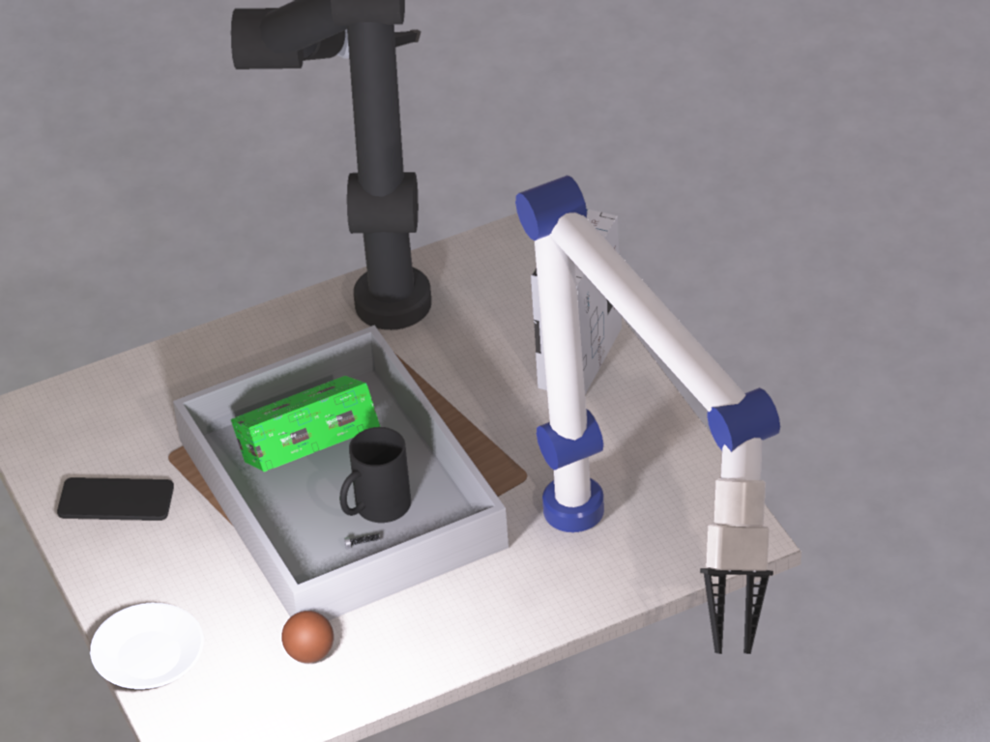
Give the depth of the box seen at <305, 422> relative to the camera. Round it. 14 feet
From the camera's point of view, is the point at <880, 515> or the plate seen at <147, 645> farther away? the point at <880, 515>
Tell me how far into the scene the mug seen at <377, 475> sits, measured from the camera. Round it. 14 feet
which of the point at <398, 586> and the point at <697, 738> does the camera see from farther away the point at <697, 738>
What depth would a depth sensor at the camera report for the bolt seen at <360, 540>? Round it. 14 feet
